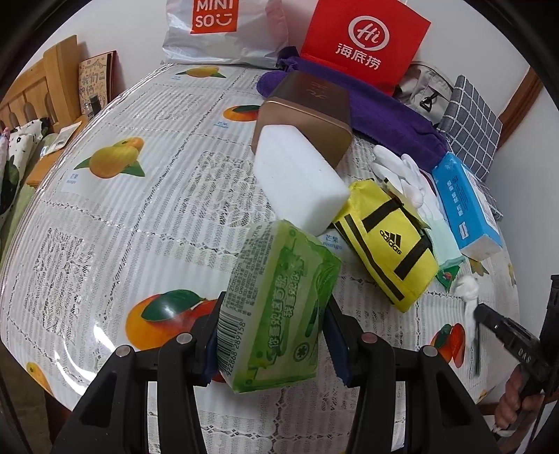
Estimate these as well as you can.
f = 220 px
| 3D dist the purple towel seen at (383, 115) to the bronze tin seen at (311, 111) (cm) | 32 |
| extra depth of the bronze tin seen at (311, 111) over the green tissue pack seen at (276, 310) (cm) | 7 |
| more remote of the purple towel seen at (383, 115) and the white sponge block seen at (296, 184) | purple towel |
